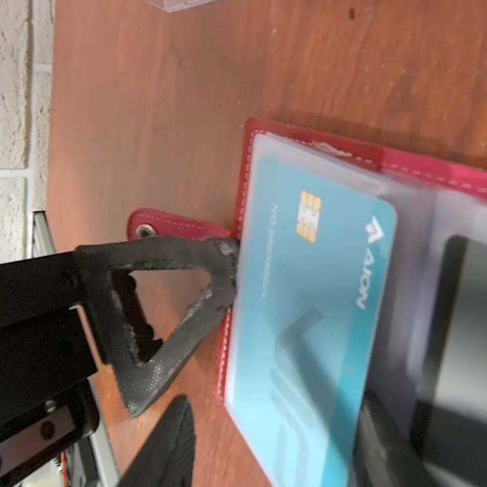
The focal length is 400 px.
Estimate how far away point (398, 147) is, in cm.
9.5
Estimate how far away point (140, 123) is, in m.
0.239
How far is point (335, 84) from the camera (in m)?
0.111
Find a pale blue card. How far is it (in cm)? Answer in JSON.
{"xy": [321, 231], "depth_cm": 9.9}
